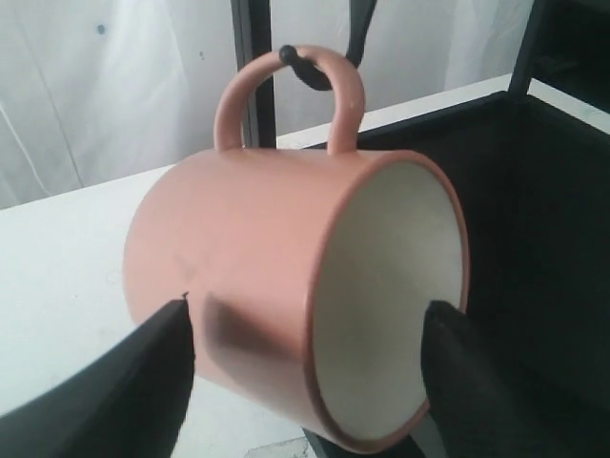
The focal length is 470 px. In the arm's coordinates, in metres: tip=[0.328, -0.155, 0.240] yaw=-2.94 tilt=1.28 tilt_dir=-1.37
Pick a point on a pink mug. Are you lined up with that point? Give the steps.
Pink mug: pixel (249, 248)
Going straight down, the gripper lands at: (310, 333)
Error right in the picture ≈ -0.016 m
Error up in the picture ≈ 0.013 m
Picture right, in the arm's axes = (cos(yaw), sin(yaw)) = (cos(-2.94), sin(-2.94)) = (-0.980, -0.200)
Picture up, in the arm's axes = (-sin(yaw), cos(yaw)) = (0.200, -0.980)
Move = error right × picture right + error up × picture up = -0.016 × (-0.980, -0.200) + 0.013 × (0.200, -0.980) = (0.018, -0.010) m
New position = tip + move = (0.328, -0.155) + (0.018, -0.010) = (0.346, -0.165) m
Distance to move = √(0.018² + (-0.010)²) = 0.021 m
Lined up (within 0.02 m)? 0.021 ≥ 0.02, so no
